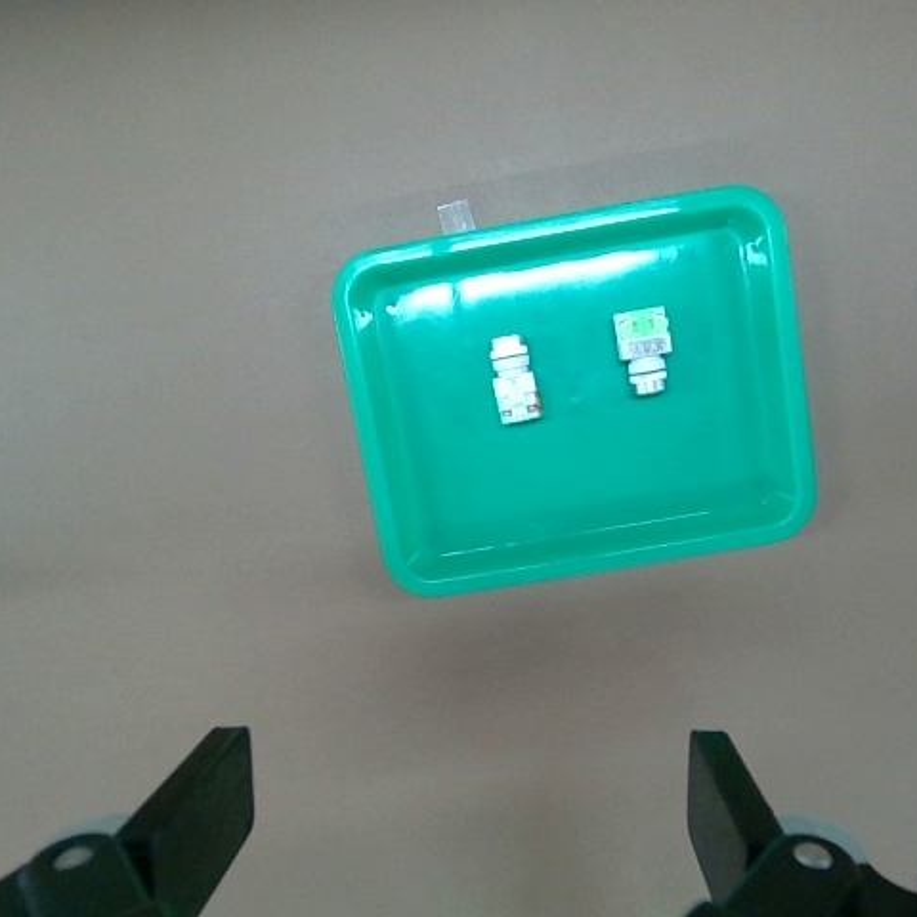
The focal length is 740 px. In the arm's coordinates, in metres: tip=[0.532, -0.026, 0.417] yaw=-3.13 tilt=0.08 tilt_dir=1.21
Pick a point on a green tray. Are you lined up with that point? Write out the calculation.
Green tray: at (614, 482)
Going straight down, the gripper lands at: (523, 456)
Offset right in the picture ~ 0.071 m
Offset up in the picture ~ -0.021 m
Picture right, in the arm's axes = (cos(yaw), sin(yaw)) = (cos(-3.13), sin(-3.13)) = (-1.000, -0.012)
Picture up, in the arm's axes = (-sin(yaw), cos(yaw)) = (0.012, -1.000)
Move = offset right * picture right + offset up * picture up = 0.071 * (-1.000, -0.012) + (-0.021) * (0.012, -1.000) = (-0.071, 0.020) m
New position = tip + move = (0.532, -0.026) + (-0.071, 0.020) = (0.461, -0.006) m
Length of the move = sqrt((-0.071)**2 + 0.020**2) = 0.074 m
Lined up (within 0.02 m)? 0.074 >= 0.02, so no
